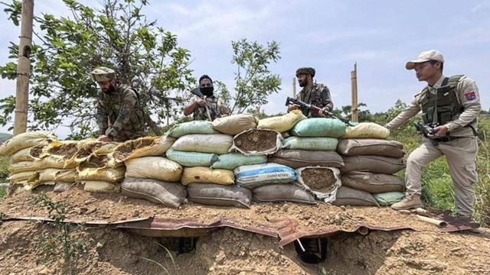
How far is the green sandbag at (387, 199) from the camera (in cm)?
271.1
